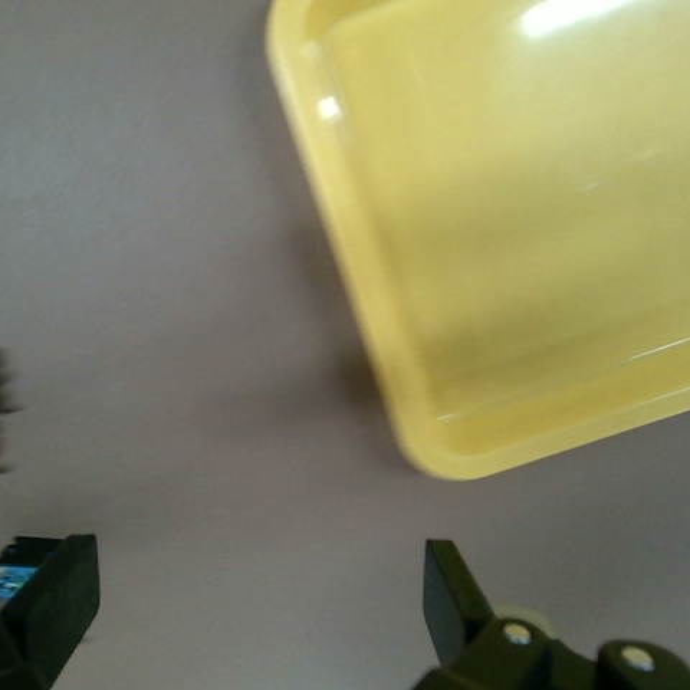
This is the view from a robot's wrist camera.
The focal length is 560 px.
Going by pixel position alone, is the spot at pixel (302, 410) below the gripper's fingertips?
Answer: No.
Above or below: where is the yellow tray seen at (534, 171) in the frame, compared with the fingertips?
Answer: The yellow tray seen at (534, 171) appears above the fingertips in the frame.
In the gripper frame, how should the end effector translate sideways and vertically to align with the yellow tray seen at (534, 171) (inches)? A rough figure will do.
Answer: You'd move 5 in right and 5 in up.
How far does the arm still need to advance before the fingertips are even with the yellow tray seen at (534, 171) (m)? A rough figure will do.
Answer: 0.14 m in the pointing direction.
